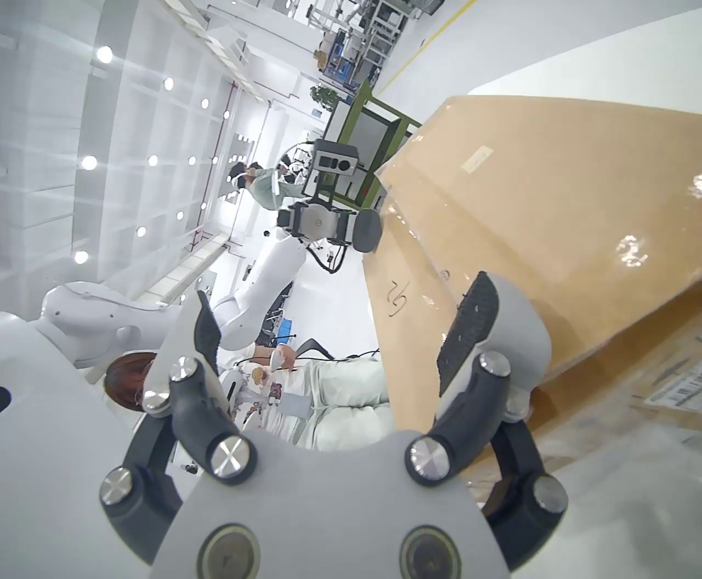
1. What depth does the camera see the point at column 452, row 141 at?
220 millimetres
2. Can you tell how far the point at column 368, row 383 is from the camera?
837 millimetres
3. Distance of the point at column 476, row 14 relative to the point at column 358, row 43?
3447 millimetres
4. Distance of the point at column 249, row 434 from the lens?
63 millimetres
5. From this vantage point, how far off is the point at column 358, row 43?
4815 millimetres
